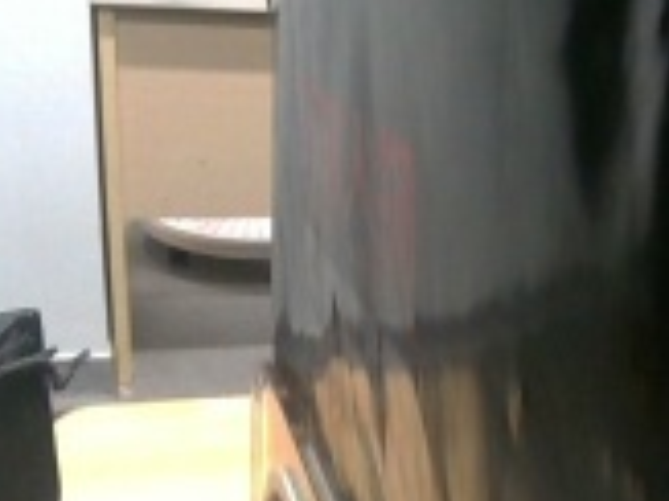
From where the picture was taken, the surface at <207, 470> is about 42.5 centimetres away.
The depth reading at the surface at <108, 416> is 46.2 centimetres.
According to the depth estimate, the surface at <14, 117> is 139.4 centimetres from the camera.
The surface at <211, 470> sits 42.5 centimetres from the camera.
